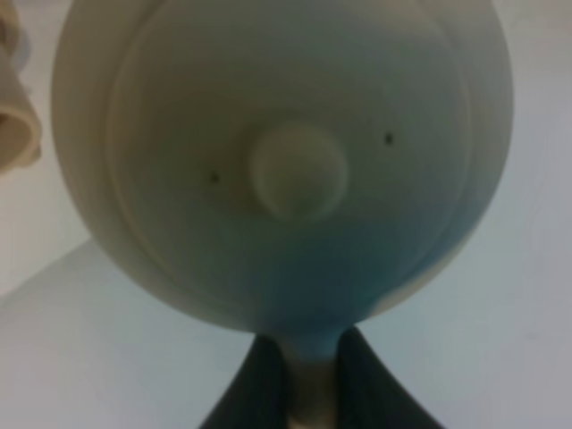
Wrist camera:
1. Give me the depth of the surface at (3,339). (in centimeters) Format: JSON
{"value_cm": 46}
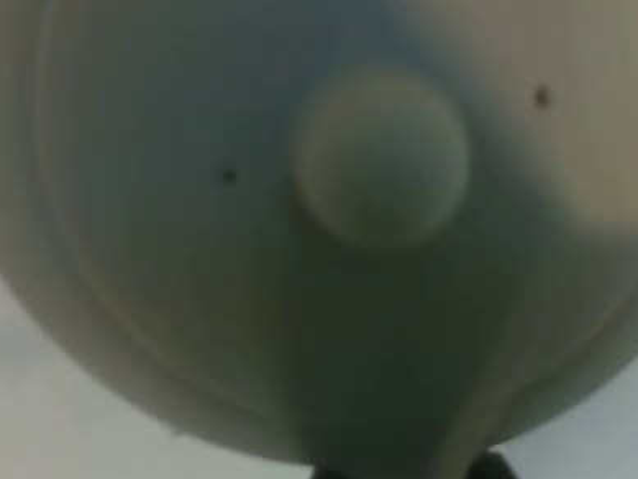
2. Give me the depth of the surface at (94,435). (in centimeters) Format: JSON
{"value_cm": 27}
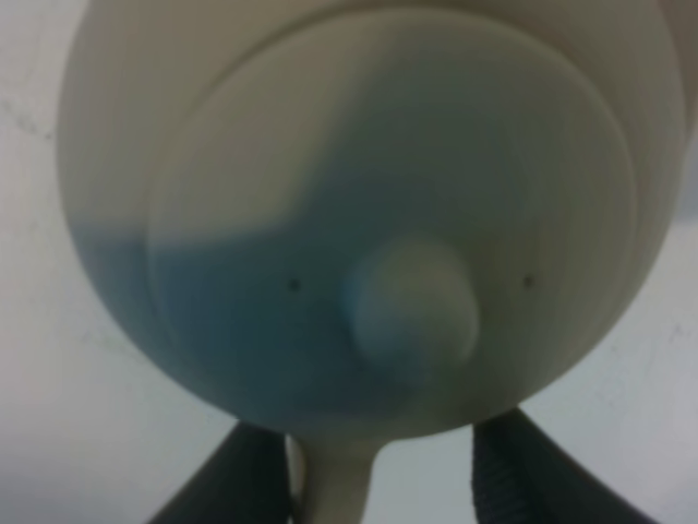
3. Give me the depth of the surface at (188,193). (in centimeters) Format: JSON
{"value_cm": 8}
